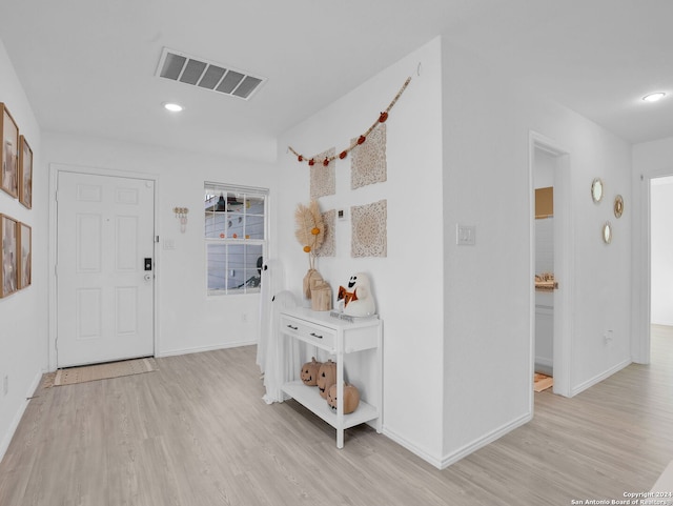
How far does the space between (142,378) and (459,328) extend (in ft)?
9.64

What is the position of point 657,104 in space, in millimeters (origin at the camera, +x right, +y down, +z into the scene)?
(2512, -1160, 3021)

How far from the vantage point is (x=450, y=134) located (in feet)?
7.00

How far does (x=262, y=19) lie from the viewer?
1.97 m

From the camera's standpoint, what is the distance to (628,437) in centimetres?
241

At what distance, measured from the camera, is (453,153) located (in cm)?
215

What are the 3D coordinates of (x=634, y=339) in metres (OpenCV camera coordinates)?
(3.10, 0.90, 4.02)

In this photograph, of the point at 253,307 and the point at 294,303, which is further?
the point at 253,307

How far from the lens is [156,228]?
4.28 meters

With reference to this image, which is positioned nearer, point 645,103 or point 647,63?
point 647,63

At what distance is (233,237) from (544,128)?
11.5ft

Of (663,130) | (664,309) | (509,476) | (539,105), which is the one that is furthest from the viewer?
(664,309)

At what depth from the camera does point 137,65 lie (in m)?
2.44

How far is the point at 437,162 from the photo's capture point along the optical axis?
2.10 metres

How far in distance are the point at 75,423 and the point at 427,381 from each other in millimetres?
2381

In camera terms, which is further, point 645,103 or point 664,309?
point 664,309

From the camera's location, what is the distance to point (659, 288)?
6.02 metres

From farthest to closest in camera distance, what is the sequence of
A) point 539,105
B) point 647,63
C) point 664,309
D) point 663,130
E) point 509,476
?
point 664,309, point 663,130, point 539,105, point 647,63, point 509,476

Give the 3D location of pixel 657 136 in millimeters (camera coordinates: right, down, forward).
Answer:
(3138, -1140, 3773)

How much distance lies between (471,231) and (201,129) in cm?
274

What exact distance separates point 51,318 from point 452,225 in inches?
152

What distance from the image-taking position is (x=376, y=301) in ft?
8.28

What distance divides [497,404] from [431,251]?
3.67 feet
